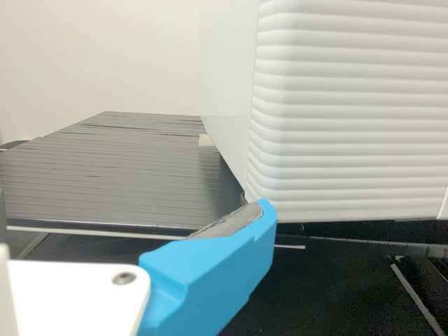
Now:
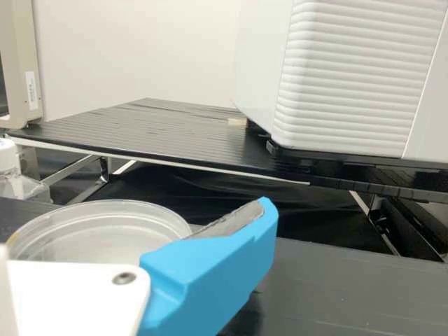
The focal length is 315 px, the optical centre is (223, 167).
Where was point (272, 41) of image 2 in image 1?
[237, 54]
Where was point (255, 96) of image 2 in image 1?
[222, 123]
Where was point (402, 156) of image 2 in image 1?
[438, 216]
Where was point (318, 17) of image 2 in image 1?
[305, 22]
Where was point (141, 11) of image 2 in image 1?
[92, 10]
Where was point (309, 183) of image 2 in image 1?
[305, 247]
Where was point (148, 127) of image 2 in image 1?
[91, 165]
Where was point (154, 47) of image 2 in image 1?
[111, 50]
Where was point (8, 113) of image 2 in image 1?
out of view
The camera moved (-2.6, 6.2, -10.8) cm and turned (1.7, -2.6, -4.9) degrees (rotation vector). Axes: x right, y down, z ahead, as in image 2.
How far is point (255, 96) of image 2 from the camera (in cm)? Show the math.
Match in image 1: (222, 123)
Lens distortion: small
Without the rotation = (222, 123) rotated by (-1.7, 2.6, 4.9) degrees = (240, 133)
Parallax in y = 133 − 96 = 37 px
Pixels from centre = 133 − 167 = -34 px
Depth = (focal length × move down − pixels from centre × move ahead) / parallax = (315 × 6.2 − (-34) × (-10.8)) / 37 = (1953 − 367.2) / 37 = 1585.8 / 37 = 42.9 cm
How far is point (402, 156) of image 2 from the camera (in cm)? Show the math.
Match in image 1: (438, 216)
Lens distortion: small
Without the rotation = (438, 216) rotated by (-1.7, 2.6, 4.9) degrees = (455, 247)
Parallax in y = 247 − 156 = 91 px
Pixels from centre = 247 − 167 = 80 px
Depth = (focal length × move down − pixels from centre × move ahead) / parallax = (315 × 6.2 − 80 × (-10.8)) / 91 = (1953 − (-864)) / 91 = 2817 / 91 = 31.0 cm
